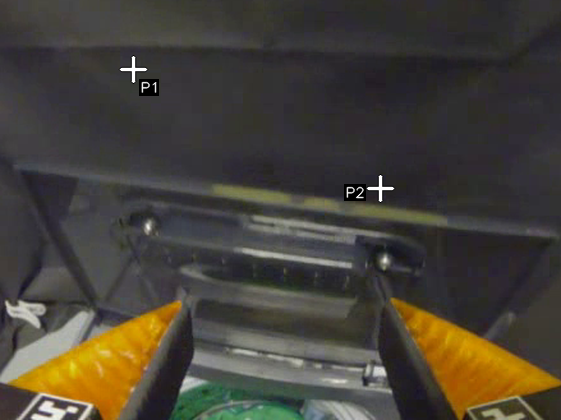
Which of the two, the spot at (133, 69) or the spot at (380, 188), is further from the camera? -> spot at (380, 188)
